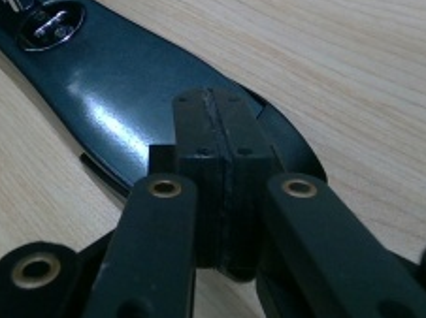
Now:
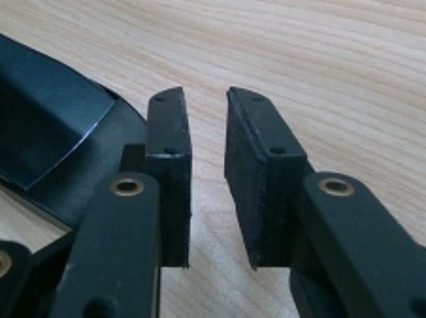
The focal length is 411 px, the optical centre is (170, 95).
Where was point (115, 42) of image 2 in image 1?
[237, 29]
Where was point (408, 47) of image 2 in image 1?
out of view
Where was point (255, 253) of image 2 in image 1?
on the gripper
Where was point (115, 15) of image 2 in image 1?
out of view
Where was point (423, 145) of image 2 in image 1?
out of view
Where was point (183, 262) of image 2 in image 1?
on the gripper
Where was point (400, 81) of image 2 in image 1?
out of view
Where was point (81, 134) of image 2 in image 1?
hidden
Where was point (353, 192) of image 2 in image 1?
on the gripper
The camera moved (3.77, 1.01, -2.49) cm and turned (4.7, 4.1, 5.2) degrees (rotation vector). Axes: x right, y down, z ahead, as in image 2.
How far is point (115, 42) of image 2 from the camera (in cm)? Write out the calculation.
Same point in image 1: (237, 29)
Lens distortion: small
With the camera's turn undone = (237, 29) rotated by (-4.7, -4.1, -5.2) degrees = (202, 59)
Shift in x = 202 - 115 = 87 px
Pixels from centre = 202 - 170 = 32 px
Depth = (focal length * move right - pixels from centre * move ahead) / shift = (411 * 3.77 - 32 * (-2.49)) / 87 = (1549.47 - (-79.68)) / 87 = 1629.15 / 87 = 18.7 cm
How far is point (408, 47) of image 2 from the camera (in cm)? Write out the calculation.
Same point in image 1: out of view, so can't triangulate
Estimated depth ≈ 15.9 cm
